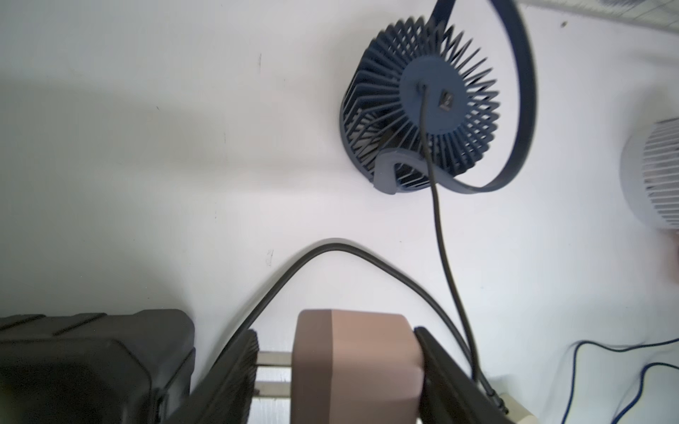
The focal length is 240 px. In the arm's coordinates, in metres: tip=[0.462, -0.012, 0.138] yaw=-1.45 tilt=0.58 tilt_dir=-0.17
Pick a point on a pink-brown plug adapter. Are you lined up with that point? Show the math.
Pink-brown plug adapter: at (356, 366)
Spot straight below the gripper: (335, 341)
Offset right in the picture: about 0.002 m
Offset up in the picture: about 0.005 m (measured parallel to the ground, though from here the point appears below the landing spot)
Picture right, in the arm's axes = (cos(yaw), sin(yaw)) = (cos(-1.45), sin(-1.45)) = (0.121, -0.993)
Picture up, in the arm's axes = (-sin(yaw), cos(yaw)) = (0.993, 0.121)
Move = offset right * picture right + offset up * picture up = 0.002 * (0.121, -0.993) + 0.005 * (0.993, 0.121) = (0.005, -0.001) m
Target = tip + move = (0.462, -0.012) + (0.005, -0.001) = (0.467, -0.013) m
Length of the move = sqrt(0.005^2 + (-0.001)^2) = 0.005 m
Lined up (within 0.02 m)? 0.005 < 0.02, so yes
